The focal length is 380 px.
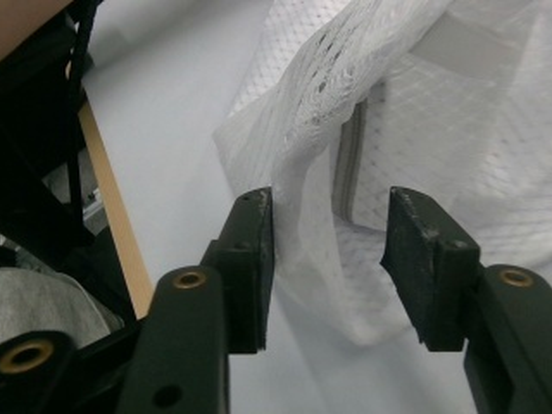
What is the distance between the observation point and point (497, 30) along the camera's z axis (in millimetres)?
186

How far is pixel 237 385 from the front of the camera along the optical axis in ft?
0.563

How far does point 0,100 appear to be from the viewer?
339 mm

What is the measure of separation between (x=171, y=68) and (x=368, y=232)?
0.759 ft

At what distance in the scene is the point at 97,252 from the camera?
312 mm

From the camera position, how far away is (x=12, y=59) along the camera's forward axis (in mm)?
326

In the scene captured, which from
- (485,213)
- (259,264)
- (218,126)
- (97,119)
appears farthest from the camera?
(97,119)

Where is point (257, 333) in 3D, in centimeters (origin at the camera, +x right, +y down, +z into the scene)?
(-0.3, 2.5, 7.5)

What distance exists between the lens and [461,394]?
5.13 inches

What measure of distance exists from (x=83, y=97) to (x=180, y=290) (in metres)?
0.359

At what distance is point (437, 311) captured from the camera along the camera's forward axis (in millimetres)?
70

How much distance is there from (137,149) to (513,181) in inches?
9.70

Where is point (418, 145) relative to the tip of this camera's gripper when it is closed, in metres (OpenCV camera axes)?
(0.047, -0.035, 0.059)

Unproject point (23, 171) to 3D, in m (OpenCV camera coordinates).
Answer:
(-0.231, -0.033, 0.366)

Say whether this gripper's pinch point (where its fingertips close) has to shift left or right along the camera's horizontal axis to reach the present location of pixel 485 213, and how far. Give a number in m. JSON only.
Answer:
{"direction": "right", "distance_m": 0.073}

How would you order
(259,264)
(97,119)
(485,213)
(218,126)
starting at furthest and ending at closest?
(97,119) → (218,126) → (485,213) → (259,264)

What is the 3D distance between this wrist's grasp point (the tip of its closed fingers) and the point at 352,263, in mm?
66

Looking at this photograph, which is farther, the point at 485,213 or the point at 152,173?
the point at 152,173

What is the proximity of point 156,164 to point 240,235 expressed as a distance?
0.675ft

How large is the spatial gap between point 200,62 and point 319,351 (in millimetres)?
242

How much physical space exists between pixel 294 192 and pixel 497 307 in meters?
0.060

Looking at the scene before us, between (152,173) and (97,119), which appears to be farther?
(97,119)

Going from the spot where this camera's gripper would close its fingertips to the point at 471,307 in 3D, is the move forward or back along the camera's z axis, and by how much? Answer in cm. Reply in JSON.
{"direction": "back", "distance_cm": 4.6}

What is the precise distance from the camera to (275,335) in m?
0.174

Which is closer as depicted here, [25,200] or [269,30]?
[269,30]

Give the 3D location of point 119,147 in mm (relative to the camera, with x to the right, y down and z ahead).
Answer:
(-118, -45, 297)

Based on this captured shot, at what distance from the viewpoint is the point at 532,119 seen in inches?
6.53
